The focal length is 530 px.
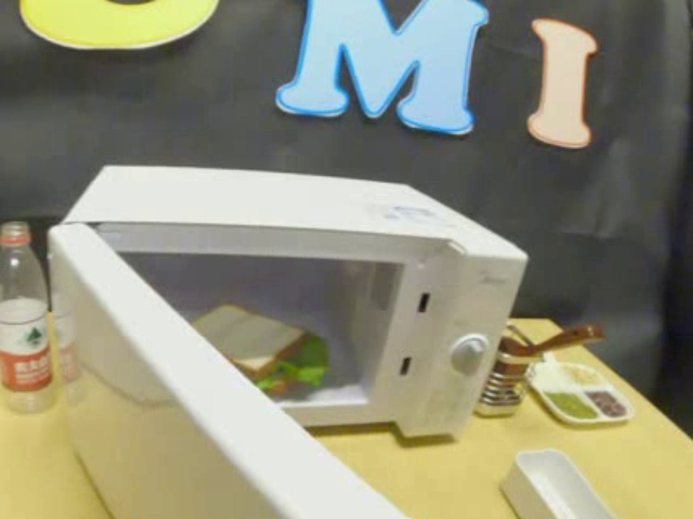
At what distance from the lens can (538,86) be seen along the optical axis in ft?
3.064

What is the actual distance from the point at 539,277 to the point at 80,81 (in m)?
0.942

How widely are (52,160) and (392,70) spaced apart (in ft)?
1.854

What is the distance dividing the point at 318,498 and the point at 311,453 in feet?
0.071

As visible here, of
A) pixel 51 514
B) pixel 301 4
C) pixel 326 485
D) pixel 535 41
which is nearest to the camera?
pixel 326 485

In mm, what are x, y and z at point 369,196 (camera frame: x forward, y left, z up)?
(638, -30, 89)

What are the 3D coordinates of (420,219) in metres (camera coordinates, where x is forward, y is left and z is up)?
(0.561, -0.081, 0.051)

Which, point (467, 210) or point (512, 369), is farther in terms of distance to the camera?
point (467, 210)

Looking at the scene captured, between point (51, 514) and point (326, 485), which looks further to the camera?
point (51, 514)

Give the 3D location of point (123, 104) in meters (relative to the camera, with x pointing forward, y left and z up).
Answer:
(0.684, 0.316, 0.271)

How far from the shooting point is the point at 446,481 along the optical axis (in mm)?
527

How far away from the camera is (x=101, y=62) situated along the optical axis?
0.648 m

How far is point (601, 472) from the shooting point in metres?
0.571

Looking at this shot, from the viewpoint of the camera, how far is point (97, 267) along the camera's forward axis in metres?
0.290

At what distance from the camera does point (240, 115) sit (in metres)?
0.766

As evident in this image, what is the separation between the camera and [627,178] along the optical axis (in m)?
1.051

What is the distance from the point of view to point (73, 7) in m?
0.604

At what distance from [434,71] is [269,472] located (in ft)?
2.820

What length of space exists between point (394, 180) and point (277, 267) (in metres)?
0.334

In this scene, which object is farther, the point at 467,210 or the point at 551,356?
the point at 467,210

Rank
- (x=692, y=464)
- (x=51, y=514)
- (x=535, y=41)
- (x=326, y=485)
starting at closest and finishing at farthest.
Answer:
(x=326, y=485) → (x=51, y=514) → (x=692, y=464) → (x=535, y=41)

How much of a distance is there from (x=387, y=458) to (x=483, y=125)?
68.9 centimetres

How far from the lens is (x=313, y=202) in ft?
1.824
